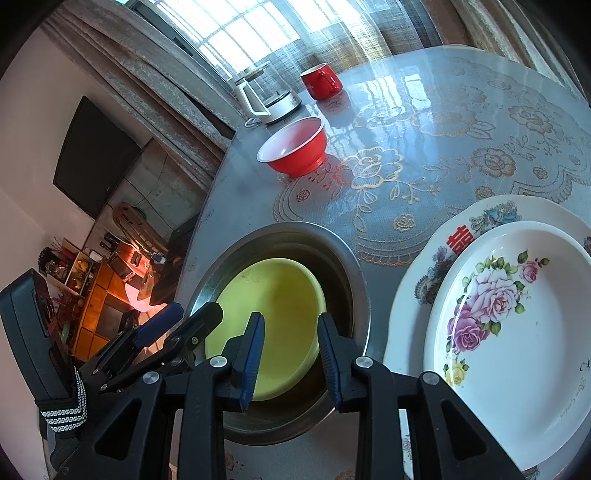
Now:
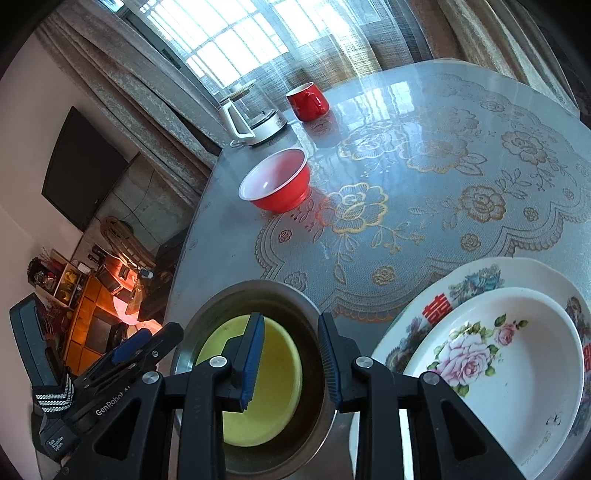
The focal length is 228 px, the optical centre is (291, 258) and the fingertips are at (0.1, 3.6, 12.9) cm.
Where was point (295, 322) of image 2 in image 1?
[320, 263]
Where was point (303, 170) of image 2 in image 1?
[320, 134]
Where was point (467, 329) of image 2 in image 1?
[492, 263]
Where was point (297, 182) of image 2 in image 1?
[314, 145]
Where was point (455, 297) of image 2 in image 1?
[477, 229]
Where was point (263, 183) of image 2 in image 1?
[281, 149]
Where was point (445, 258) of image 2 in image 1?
[462, 206]
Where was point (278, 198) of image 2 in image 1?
[296, 160]
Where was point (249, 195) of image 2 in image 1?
[267, 158]
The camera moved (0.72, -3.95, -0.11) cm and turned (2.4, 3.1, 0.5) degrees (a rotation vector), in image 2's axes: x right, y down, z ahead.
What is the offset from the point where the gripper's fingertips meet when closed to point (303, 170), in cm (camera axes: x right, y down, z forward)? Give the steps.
In image 1: (320, 134)
Lens distortion: too large to triangulate
Estimated depth ≈ 26.9 cm
Right of the camera ≈ 1.5 cm
Down from the camera ≈ -10.9 cm
Offset = (right, down, depth) − fingertips = (1.5, -10.9, 26.9) − (0.1, 3.6, 12.9) = (1.4, -14.5, 14.0) cm
Between the fingers? no
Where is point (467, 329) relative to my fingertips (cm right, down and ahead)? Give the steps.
In image 1: (492, 263)
Lens distortion: too large to triangulate
Estimated depth ≈ 11.0 cm
Right of the camera ≈ 11.5 cm
Down from the camera ≈ 4.7 cm
Offset = (right, down, depth) − fingertips = (11.5, 4.7, 11.0) − (0.1, 3.6, 12.9) = (11.4, 1.1, -1.9) cm
Between the fingers? no
